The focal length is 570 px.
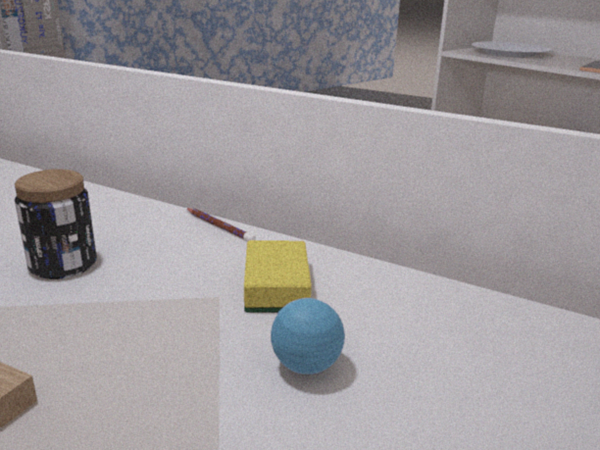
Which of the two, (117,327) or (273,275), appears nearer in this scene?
(117,327)

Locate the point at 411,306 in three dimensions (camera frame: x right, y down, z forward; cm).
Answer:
(12.1, 8.9, 62.4)

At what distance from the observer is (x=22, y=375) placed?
466 millimetres

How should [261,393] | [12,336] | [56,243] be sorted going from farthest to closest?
[56,243] → [12,336] → [261,393]

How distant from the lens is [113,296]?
24.67 inches

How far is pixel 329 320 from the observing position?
0.492 meters

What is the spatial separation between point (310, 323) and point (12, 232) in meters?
0.486

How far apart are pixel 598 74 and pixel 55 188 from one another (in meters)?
1.178

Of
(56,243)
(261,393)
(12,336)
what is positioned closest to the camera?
(261,393)

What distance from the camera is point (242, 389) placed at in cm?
49.6

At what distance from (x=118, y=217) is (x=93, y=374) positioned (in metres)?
0.350

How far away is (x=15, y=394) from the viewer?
45.4cm

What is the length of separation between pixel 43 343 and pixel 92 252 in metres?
0.151

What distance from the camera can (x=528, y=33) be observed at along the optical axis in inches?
63.65

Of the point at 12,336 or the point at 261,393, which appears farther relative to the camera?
the point at 12,336

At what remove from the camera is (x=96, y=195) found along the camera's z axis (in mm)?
891

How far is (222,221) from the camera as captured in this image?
0.790m

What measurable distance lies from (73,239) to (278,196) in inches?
12.22

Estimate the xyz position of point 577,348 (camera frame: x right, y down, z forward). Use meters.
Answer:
(0.273, 0.122, 0.562)

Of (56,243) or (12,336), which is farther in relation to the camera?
(56,243)

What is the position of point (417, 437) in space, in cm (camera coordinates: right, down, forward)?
(9.2, 16.7, 45.0)

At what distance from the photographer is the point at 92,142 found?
3.307 feet

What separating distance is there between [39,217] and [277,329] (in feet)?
1.001
